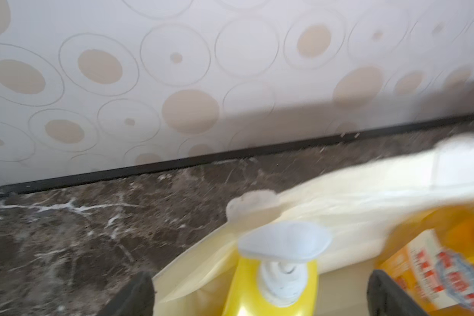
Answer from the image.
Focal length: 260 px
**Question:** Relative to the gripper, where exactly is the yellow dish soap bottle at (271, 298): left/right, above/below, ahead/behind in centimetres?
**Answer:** right by 0.9, down by 9.2, forward by 5.5

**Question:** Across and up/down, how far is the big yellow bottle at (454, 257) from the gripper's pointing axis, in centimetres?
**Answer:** right by 18.4, down by 11.4

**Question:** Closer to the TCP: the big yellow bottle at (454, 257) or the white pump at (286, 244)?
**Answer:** white pump

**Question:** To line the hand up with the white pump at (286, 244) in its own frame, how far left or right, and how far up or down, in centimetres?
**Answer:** right by 1.6, down by 2.9

